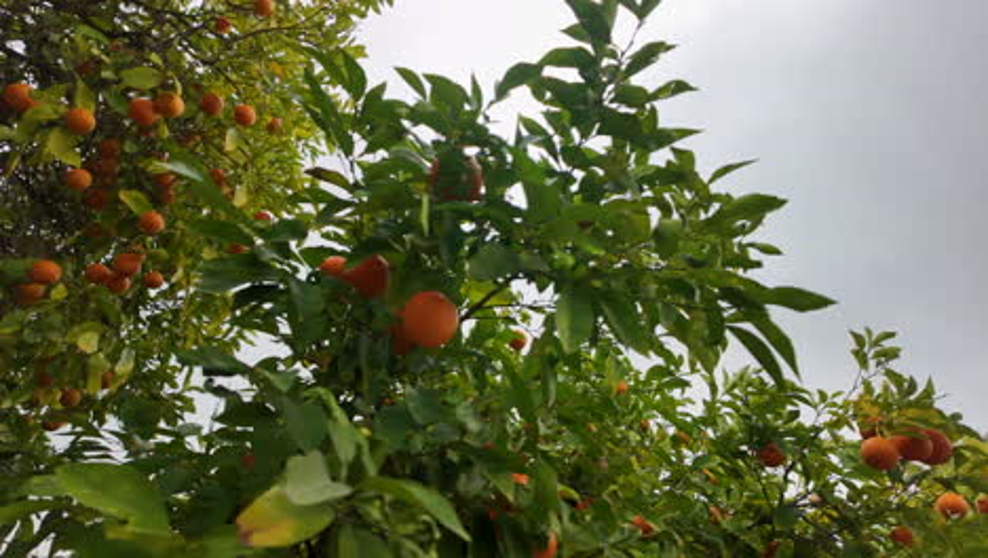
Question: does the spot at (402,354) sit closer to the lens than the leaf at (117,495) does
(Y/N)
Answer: N

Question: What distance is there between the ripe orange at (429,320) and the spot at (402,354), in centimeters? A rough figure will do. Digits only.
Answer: 8

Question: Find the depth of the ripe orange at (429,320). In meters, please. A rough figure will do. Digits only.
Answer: 1.04

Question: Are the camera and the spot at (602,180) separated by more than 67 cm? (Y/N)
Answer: Y

